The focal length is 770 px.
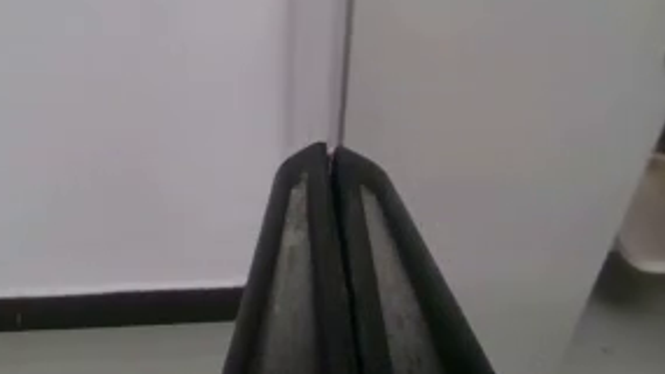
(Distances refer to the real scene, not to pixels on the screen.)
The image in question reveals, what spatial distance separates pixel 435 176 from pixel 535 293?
0.22 meters

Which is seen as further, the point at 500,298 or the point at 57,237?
the point at 57,237

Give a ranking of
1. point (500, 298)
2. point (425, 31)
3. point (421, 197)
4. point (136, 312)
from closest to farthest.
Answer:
point (425, 31)
point (421, 197)
point (500, 298)
point (136, 312)

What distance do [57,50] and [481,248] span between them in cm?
54.1

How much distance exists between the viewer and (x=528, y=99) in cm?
63.0

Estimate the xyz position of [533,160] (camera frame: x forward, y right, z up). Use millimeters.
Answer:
(677, 171, 23)

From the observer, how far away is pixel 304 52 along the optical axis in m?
0.78

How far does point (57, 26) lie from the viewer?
87.4 centimetres

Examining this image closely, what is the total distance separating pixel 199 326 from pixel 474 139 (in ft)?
2.40

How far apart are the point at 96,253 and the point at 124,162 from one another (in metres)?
0.19

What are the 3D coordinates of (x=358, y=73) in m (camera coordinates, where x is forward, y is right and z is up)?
(0.580, 0.018, 0.084)

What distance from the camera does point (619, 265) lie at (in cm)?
118.5

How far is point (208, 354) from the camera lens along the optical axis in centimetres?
120.5

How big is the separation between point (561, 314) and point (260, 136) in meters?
0.43

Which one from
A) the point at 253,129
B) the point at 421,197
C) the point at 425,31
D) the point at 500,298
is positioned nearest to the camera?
the point at 425,31

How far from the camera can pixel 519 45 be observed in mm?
591

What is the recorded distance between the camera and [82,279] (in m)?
1.16

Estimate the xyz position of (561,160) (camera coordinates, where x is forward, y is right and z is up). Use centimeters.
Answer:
(68.2, 19.6, 2.3)

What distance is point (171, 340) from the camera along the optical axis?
121.7 centimetres

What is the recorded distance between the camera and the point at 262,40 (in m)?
0.92

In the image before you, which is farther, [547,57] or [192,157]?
[192,157]

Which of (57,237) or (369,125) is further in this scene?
(57,237)

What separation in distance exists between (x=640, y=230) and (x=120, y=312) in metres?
0.77
